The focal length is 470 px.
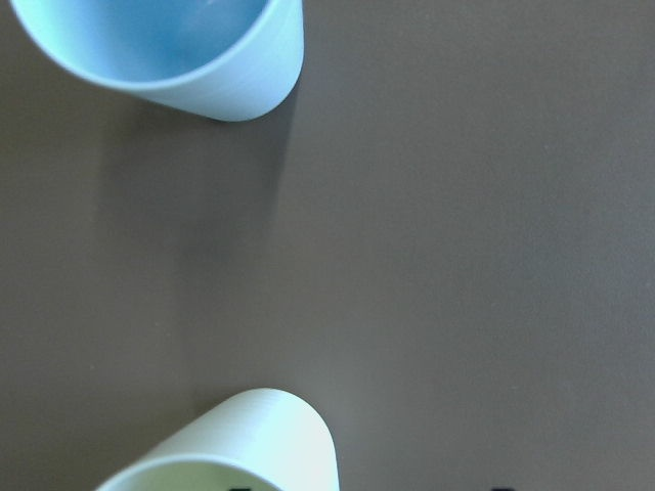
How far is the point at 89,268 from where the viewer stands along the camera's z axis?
207mm

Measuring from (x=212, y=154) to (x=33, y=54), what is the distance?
93mm

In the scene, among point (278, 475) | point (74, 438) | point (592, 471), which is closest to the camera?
point (278, 475)

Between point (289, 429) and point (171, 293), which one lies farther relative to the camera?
point (171, 293)

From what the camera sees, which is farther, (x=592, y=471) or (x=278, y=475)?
(x=592, y=471)

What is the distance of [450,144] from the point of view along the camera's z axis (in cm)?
19.1

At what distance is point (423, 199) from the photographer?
0.633ft

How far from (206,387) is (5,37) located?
0.585ft

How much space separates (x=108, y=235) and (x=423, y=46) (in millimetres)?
155

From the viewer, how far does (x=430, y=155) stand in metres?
0.192

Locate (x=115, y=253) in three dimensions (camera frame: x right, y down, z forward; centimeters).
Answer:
(-9.3, 0.4, 20.6)

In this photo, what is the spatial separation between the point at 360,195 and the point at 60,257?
13.4 cm

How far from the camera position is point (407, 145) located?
0.193 metres

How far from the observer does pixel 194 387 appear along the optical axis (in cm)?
20.4

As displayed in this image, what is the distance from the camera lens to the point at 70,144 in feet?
0.679

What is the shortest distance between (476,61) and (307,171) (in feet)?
0.265

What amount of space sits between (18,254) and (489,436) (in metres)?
0.217

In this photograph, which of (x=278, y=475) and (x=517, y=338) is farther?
(x=517, y=338)

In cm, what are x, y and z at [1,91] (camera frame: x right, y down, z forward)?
(-14.6, -6.8, 20.9)

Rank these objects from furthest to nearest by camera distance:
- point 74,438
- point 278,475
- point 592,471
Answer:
point 74,438, point 592,471, point 278,475

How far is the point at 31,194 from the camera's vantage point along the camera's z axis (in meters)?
0.209

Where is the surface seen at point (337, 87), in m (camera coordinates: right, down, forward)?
(0.003, -0.065, 0.195)

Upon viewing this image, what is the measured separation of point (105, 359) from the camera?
0.208m
